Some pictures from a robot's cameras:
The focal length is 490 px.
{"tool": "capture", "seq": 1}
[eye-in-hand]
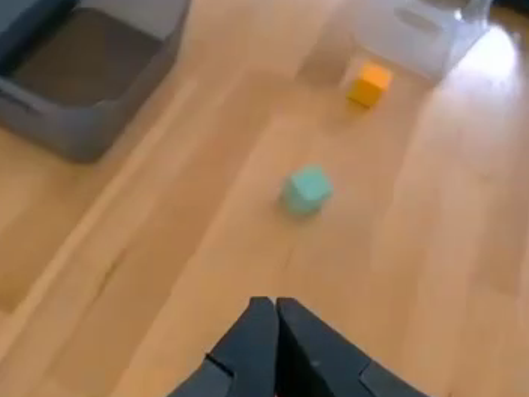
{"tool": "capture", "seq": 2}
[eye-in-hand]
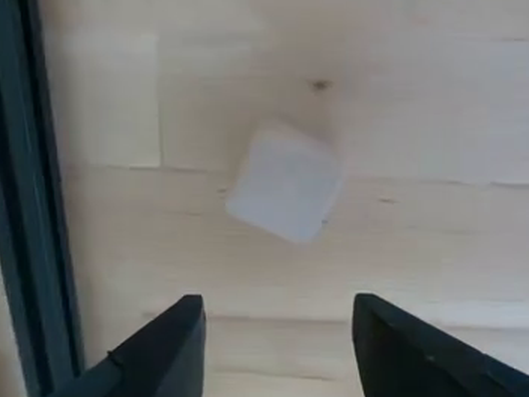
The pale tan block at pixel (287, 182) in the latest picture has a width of 3.8 cm.
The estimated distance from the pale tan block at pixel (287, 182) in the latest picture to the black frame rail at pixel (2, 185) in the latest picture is 10.6 cm.
